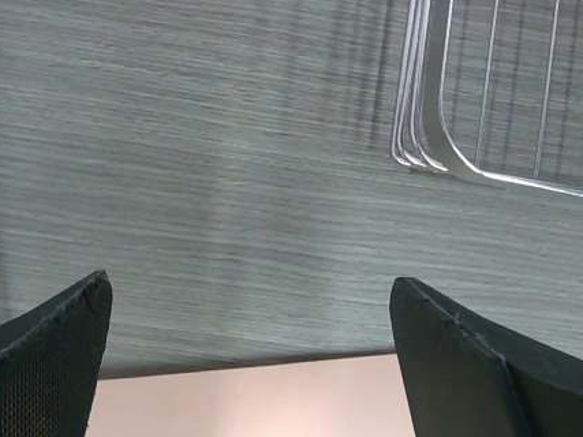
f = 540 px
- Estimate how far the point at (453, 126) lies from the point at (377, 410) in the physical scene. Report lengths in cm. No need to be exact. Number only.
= 15
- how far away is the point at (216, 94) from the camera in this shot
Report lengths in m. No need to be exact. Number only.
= 0.27
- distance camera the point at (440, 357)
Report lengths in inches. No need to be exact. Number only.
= 4
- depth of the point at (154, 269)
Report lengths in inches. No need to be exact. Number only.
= 10
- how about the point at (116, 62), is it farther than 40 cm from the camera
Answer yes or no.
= no
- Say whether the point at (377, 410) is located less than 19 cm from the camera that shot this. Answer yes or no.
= no
